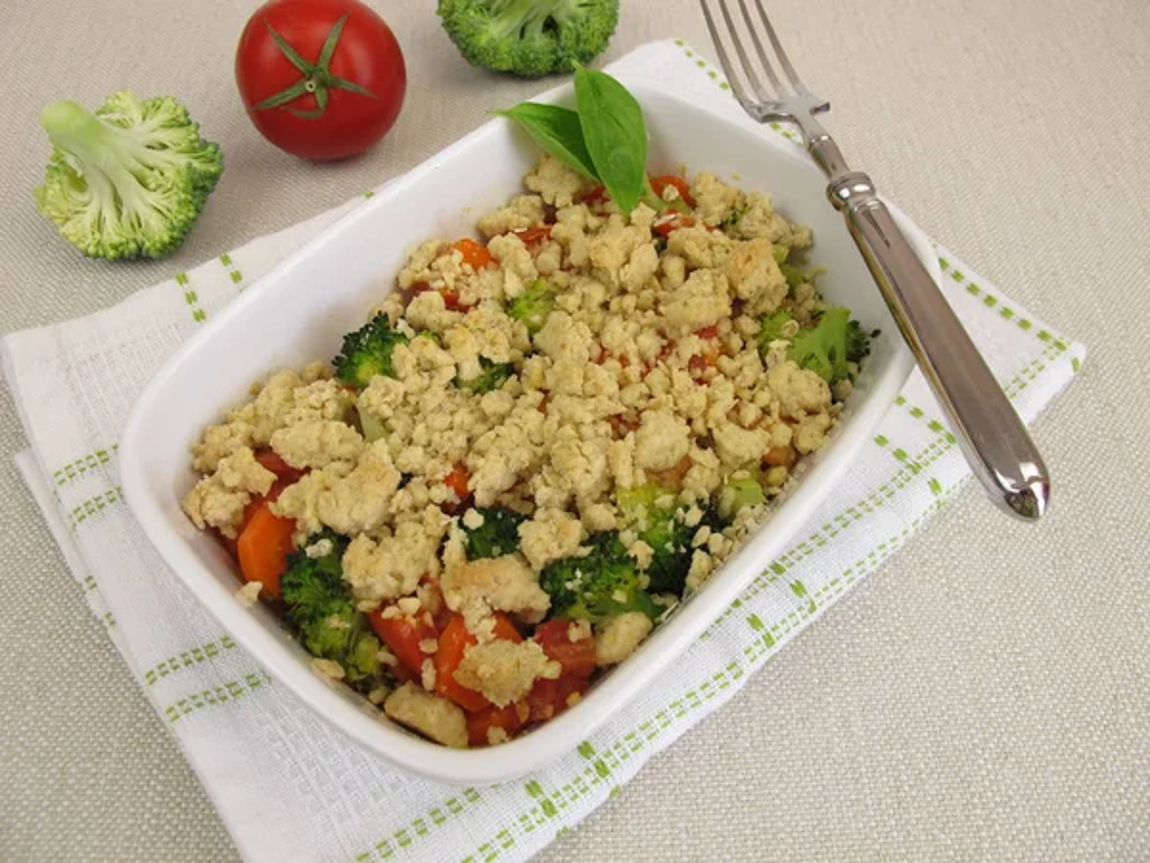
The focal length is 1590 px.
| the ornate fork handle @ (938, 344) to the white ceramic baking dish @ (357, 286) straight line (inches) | 6.7 |
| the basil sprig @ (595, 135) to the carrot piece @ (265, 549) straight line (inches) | 6.2 |
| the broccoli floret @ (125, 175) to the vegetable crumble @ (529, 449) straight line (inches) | 8.0 |
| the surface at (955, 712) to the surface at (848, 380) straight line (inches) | 4.2 |
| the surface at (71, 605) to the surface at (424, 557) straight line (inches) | 5.3 |
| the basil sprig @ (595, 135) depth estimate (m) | 0.471 |
